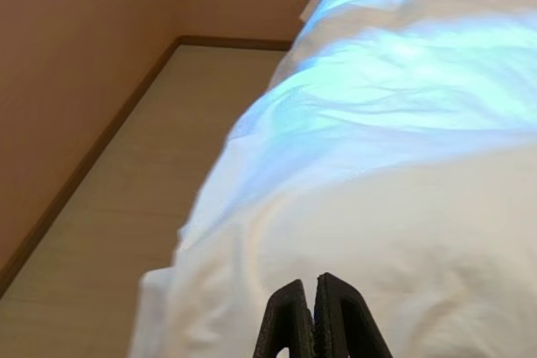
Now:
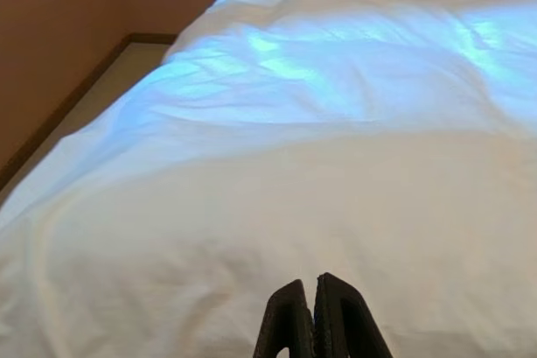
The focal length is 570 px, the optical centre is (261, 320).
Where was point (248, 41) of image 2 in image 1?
[390, 46]
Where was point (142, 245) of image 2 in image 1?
[366, 251]
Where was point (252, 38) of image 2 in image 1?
[392, 43]
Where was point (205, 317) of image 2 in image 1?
[434, 325]
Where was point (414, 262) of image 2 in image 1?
out of view
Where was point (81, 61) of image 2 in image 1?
[141, 63]
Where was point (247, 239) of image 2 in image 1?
[478, 247]
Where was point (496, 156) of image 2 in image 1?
out of view
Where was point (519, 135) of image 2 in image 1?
out of view
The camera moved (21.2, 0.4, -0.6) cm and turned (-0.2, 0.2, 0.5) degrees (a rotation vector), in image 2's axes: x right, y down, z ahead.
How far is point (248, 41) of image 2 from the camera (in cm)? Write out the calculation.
Match in image 1: (390, 46)
Lens distortion: small
Corrected for the turn = (390, 46) rotated by (0.2, -0.2, -0.5) degrees = (386, 43)
Parallax in x = 386 - 248 = 138 px
Pixels from centre = 386 - 261 = 125 px
Depth = (focal length × move right - pixels from centre × move ahead) / parallax = (570 × 21.2 - 125 × (-0.6)) / 138 = (12084 - (-75)) / 138 = 12159 / 138 = 88.1 cm
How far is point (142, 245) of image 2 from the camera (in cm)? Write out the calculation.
Match in image 1: (366, 251)
Lens distortion: small
Corrected for the turn = (366, 251) rotated by (0.2, -0.2, -0.5) degrees = (363, 248)
Parallax in x = 363 - 142 = 221 px
Pixels from centre = 363 - 261 = 102 px
Depth = (focal length × move right - pixels from centre × move ahead) / parallax = (570 × 21.2 - 102 × (-0.6)) / 221 = (12084 - (-61.2)) / 221 = 12145.2 / 221 = 55.0 cm
